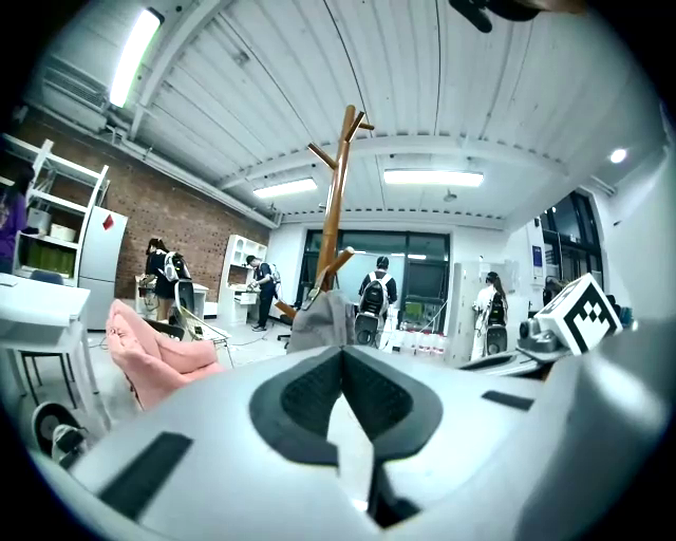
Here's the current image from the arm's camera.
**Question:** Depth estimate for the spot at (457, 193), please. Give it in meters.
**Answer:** 2.12

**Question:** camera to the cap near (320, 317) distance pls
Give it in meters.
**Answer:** 0.25

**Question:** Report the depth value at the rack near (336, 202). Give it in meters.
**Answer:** 0.35

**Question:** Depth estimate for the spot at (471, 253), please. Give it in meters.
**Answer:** 2.60

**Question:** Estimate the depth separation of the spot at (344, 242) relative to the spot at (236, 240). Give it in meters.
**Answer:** 0.94

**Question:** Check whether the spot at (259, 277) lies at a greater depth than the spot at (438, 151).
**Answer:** Yes

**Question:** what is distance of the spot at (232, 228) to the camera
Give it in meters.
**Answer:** 3.02

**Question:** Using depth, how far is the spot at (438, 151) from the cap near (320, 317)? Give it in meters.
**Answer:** 2.00

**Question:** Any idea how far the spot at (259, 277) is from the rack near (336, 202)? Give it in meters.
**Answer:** 2.90

